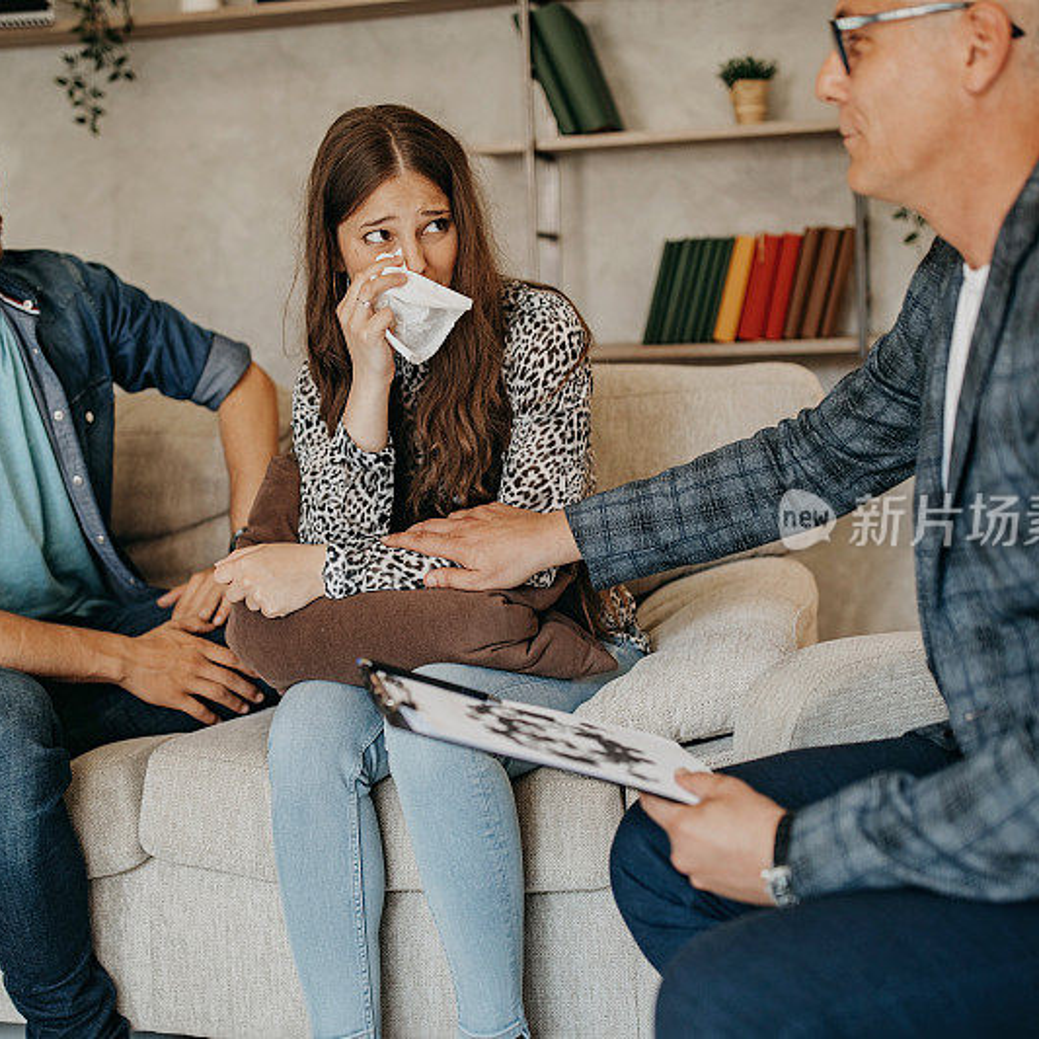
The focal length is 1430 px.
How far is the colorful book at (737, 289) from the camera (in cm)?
314.3
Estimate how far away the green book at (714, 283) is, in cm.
316.0
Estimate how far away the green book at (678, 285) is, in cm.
318.9
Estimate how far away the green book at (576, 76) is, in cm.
310.9
